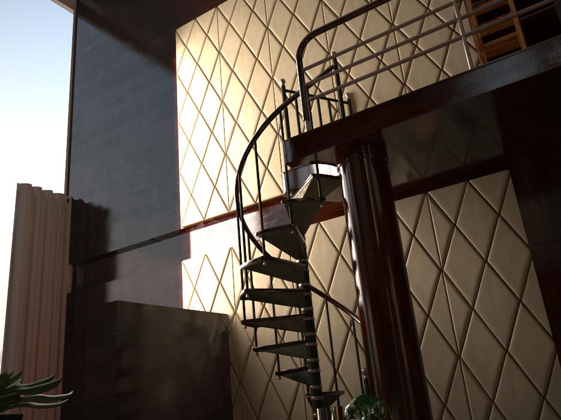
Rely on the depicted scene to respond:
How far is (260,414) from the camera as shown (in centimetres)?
425

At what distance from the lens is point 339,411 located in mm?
1868

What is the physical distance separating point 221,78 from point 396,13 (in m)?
1.87

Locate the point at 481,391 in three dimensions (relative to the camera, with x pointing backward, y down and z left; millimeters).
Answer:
(-3414, 1156, -1276)

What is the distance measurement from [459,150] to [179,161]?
3021 millimetres

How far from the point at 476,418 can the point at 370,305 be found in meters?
1.17

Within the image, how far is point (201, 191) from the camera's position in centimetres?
518

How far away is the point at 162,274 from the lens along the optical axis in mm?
5250

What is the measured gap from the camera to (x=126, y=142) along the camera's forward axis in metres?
6.06

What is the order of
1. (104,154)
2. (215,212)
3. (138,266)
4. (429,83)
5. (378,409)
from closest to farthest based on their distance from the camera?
(378,409) < (429,83) < (215,212) < (138,266) < (104,154)

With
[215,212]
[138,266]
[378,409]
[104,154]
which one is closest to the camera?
[378,409]

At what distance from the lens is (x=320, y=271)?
4.25 metres

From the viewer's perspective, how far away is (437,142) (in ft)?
10.8

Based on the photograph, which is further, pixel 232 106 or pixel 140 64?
pixel 140 64

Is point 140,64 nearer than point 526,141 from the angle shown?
No

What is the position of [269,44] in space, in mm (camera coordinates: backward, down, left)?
(-5176, -1612, 106)

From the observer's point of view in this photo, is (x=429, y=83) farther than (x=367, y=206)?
Yes

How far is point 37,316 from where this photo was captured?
565 cm

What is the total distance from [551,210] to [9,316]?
5.07 metres

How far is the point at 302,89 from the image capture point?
349cm

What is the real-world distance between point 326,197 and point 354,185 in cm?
83

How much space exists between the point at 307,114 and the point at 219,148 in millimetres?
1927

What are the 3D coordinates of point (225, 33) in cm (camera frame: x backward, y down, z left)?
(-555, -184, 57)
